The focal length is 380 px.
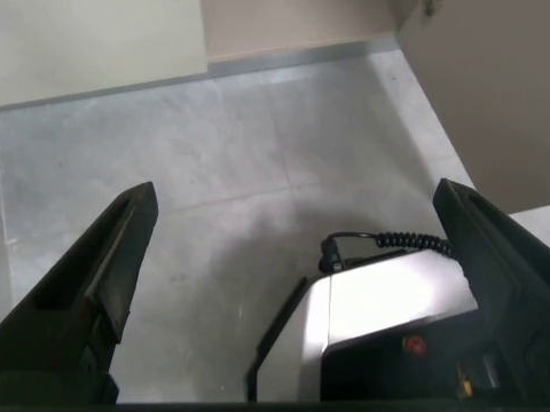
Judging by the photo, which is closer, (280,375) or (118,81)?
(280,375)

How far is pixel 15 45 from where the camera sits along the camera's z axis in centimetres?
50.2

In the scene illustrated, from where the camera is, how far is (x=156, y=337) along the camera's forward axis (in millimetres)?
694

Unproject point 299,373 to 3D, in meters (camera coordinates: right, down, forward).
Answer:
(0.031, 0.218, 0.481)

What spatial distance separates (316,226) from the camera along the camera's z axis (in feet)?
2.513

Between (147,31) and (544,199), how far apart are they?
642 mm

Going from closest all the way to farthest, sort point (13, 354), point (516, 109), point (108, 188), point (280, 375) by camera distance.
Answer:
point (13, 354) < point (280, 375) < point (516, 109) < point (108, 188)

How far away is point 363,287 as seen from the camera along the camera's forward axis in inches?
19.79

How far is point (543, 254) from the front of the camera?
92 millimetres

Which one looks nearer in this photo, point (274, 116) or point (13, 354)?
point (13, 354)

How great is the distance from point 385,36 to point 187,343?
708 millimetres

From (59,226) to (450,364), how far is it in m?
0.699

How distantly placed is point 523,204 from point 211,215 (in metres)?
0.543

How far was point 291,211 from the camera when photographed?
0.765 metres

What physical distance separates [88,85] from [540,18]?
68.1cm

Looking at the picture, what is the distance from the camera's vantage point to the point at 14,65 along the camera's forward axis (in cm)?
54.0

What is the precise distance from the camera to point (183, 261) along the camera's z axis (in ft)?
2.365

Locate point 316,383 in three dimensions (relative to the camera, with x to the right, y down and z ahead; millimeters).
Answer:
(54, 231, 481)

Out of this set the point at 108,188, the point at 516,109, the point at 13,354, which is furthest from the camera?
the point at 108,188

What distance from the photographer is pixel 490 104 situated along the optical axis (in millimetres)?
619

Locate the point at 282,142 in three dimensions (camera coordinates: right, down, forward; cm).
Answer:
(1.5, -13.3, 79.1)

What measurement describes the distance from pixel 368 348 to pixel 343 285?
90 mm

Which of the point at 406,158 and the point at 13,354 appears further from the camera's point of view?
the point at 406,158
